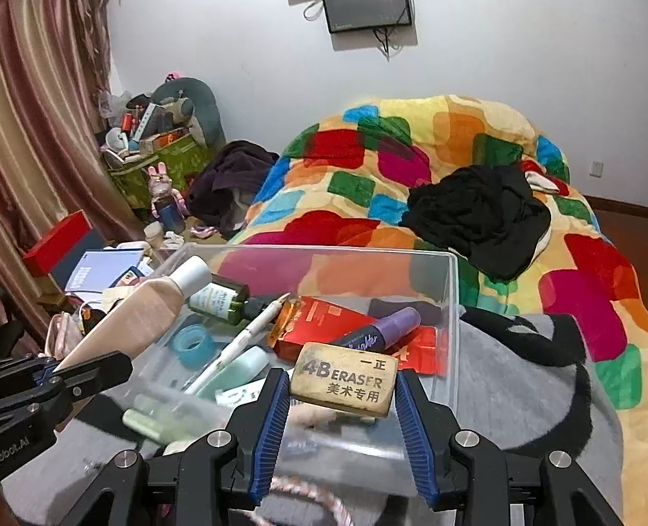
Find a grey cloth and give the pixel. -> (526, 385)
Where along the depth axis is the point at (261, 281), counting from the camera? (in m) -> 0.297m.
What distance is the purple tube from the camera at? (in m) -> 0.230m.
Does the point at (329, 48) or the point at (373, 126) sit farther from the camera? -> The point at (329, 48).
Give the pixel coordinates of the white cap. -> (192, 276)
